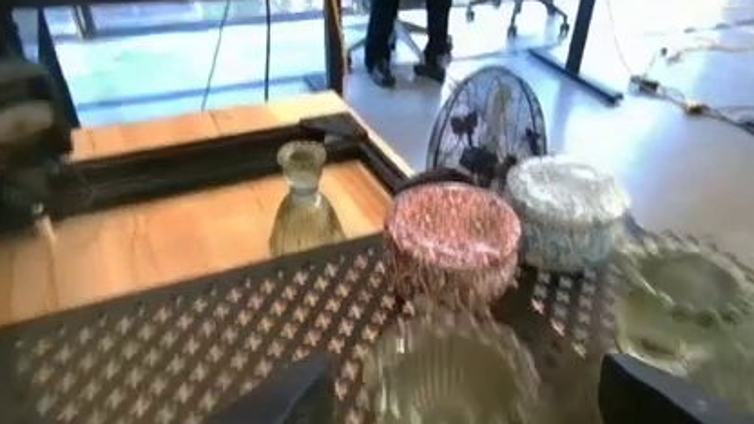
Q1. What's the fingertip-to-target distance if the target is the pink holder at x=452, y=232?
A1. Estimated at 15.0 centimetres.

